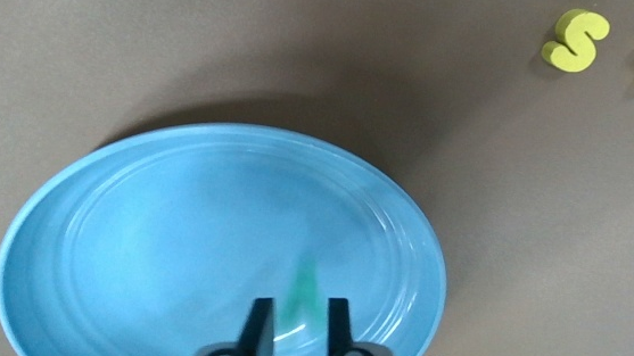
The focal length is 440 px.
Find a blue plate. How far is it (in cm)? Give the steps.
Location: (143, 254)
Edge pixels: (5, 237), (444, 301)
Span in pixels = √((444 − 5)² + (301 − 237)²) = 444 px
True span ≈ 18.6 cm
Depth = focal length × true span ÷ span in pixels = 440 × 18.6 ÷ 444 = 18.4 cm
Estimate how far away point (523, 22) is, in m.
0.18
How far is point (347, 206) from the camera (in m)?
0.20
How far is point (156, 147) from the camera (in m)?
0.17
